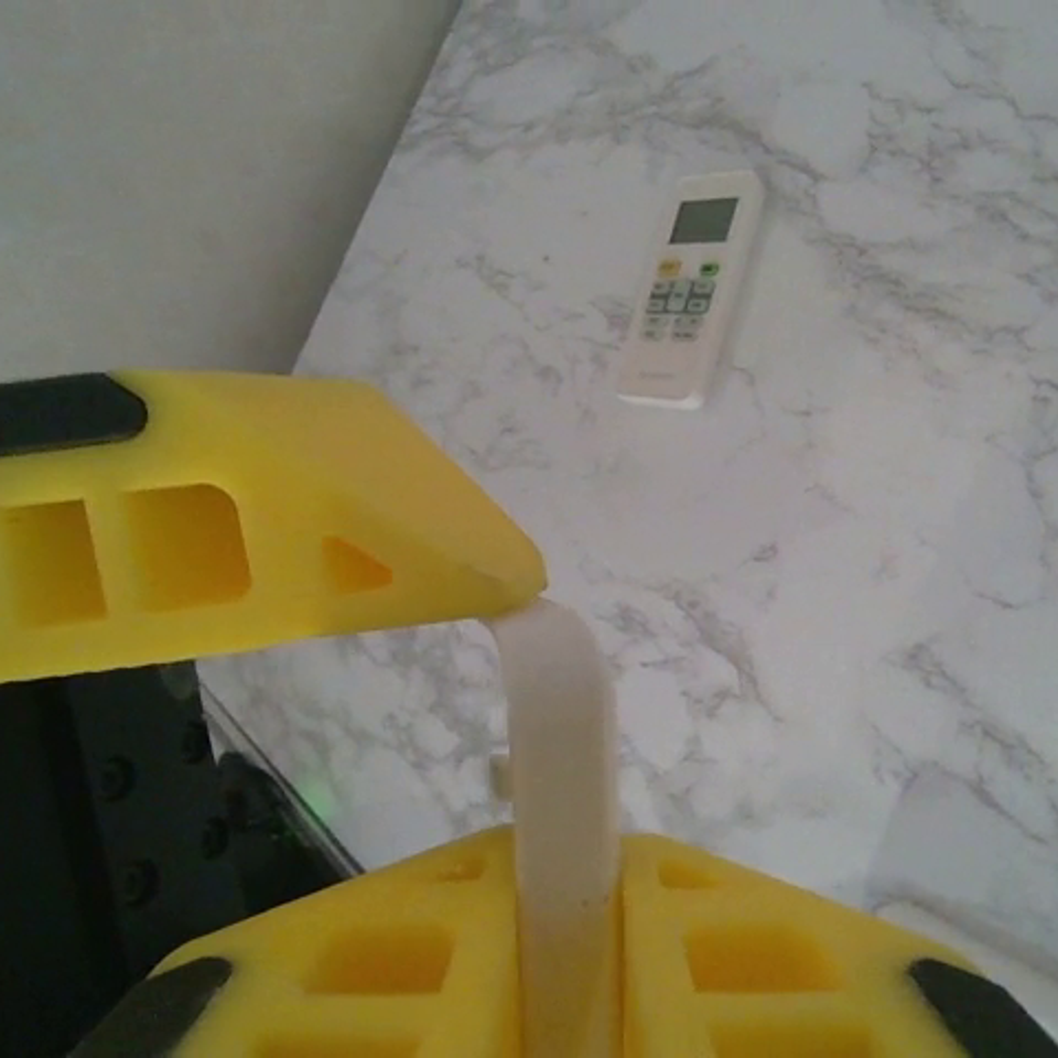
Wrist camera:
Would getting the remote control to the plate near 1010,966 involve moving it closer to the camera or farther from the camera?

Closer

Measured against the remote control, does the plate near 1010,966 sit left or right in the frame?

Right

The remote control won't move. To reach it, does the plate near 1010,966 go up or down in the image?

Up

